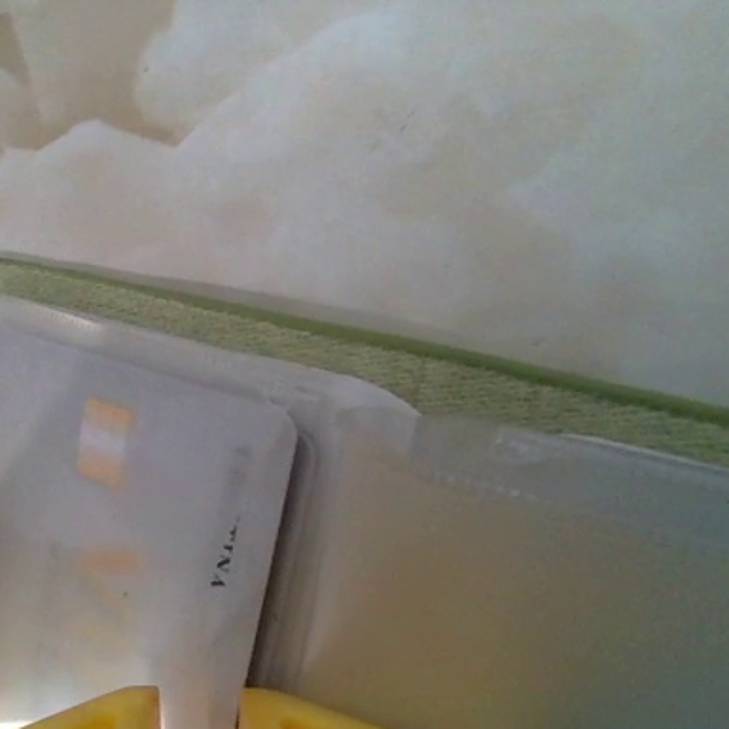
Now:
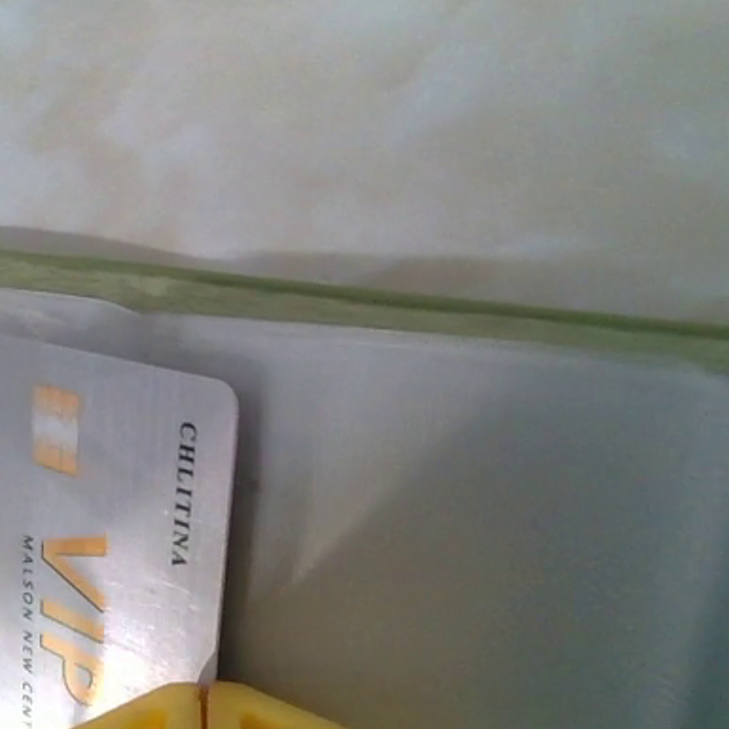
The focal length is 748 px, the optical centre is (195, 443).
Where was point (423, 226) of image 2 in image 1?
out of view
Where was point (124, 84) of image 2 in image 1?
[559, 139]
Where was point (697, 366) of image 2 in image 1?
out of view
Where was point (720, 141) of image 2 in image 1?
out of view
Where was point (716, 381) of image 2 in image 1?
out of view
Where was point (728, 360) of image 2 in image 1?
out of view
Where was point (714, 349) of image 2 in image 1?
out of view
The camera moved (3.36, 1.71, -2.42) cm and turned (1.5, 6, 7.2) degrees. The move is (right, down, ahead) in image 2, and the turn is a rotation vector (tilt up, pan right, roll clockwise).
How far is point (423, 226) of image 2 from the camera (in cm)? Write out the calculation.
Match in image 1: out of view, so can't triangulate
Depth ≈ 8.5 cm
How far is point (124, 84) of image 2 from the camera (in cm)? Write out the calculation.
Match in image 1: (559, 139)
Lens distortion: small
Without the rotation = (559, 139) rotated by (-1.5, -6, -7.2) degrees = (427, 137)
Shift in x = 427 − 124 = 303 px
Pixels from centre = 427 − 195 = 232 px
Depth = (focal length × move right − pixels from centre × move ahead) / shift = (748 × 3.36 − 232 × (-2.42)) / 303 = (2513.28 − (-561.44)) / 303 = 3074.72 / 303 = 10.1 cm
